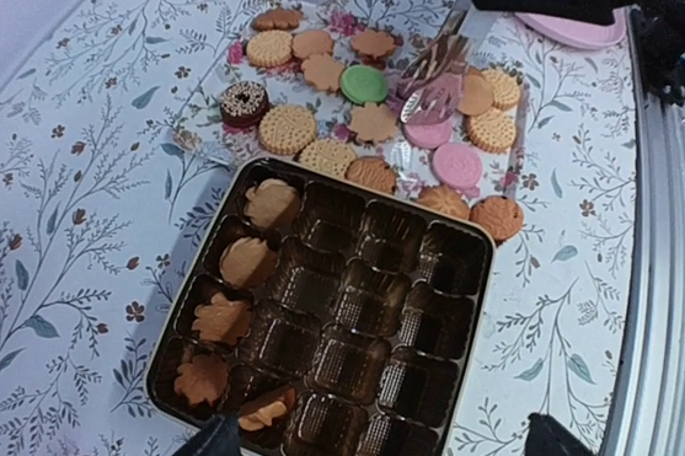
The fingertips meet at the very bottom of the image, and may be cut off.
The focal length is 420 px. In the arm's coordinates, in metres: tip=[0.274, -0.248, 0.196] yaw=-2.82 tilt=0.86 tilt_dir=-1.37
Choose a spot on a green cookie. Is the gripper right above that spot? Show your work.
Green cookie: at (363, 85)
Where the gripper would land: (345, 415)
Error right in the picture ~ 0.006 m
Error up in the picture ~ 0.270 m
Picture right, in the arm's axes = (cos(yaw), sin(yaw)) = (cos(-2.82), sin(-2.82)) = (-0.949, -0.316)
Picture up, in the arm's axes = (-sin(yaw), cos(yaw)) = (0.316, -0.949)
Move = error right * picture right + error up * picture up = 0.006 * (-0.949, -0.316) + 0.270 * (0.316, -0.949) = (0.080, -0.258) m
Goal = tip + move = (0.274, -0.248) + (0.080, -0.258) = (0.354, -0.506) m
Distance to move = sqrt(0.080**2 + (-0.258)**2) = 0.270 m
Lined up (within 0.02 m)? 0.270 >= 0.02, so no
